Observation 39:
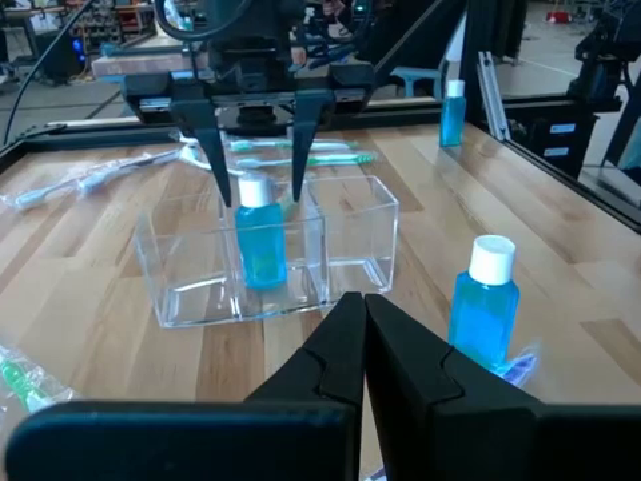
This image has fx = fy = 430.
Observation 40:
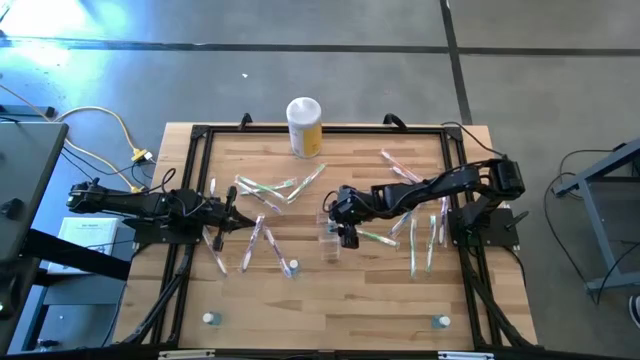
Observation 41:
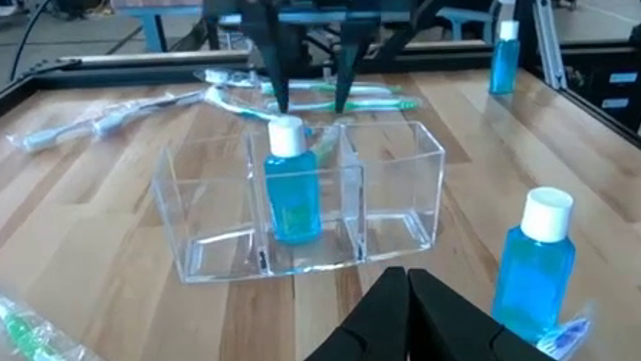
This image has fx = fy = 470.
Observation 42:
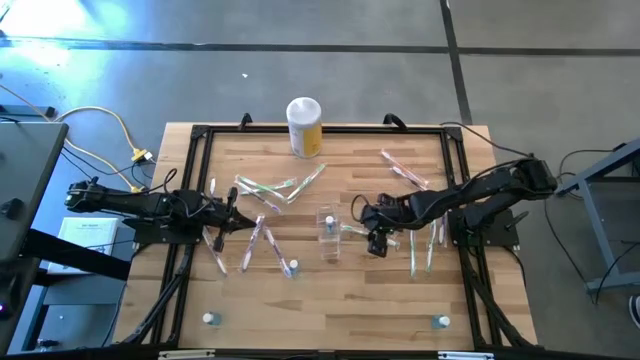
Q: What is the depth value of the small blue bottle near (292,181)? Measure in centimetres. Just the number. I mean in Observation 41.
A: 33.8
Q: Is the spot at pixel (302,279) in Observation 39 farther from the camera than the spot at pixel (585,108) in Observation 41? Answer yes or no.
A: No.
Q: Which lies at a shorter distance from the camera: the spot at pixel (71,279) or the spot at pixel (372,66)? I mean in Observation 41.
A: spot at pixel (71,279)
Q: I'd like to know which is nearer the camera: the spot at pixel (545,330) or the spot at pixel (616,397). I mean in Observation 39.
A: spot at pixel (616,397)
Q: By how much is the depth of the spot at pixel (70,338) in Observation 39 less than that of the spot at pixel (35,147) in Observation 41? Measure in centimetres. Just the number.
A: 23.5
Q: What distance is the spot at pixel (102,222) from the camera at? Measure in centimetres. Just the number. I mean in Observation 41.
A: 43.4
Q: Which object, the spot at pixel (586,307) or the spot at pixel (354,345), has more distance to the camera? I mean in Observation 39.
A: spot at pixel (586,307)
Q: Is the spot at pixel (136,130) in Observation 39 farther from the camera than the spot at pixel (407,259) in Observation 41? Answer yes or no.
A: Yes.
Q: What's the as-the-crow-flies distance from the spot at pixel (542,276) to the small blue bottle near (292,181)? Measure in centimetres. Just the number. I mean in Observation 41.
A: 17.8
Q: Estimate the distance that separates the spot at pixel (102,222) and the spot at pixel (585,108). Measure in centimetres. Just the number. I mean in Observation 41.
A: 64.8
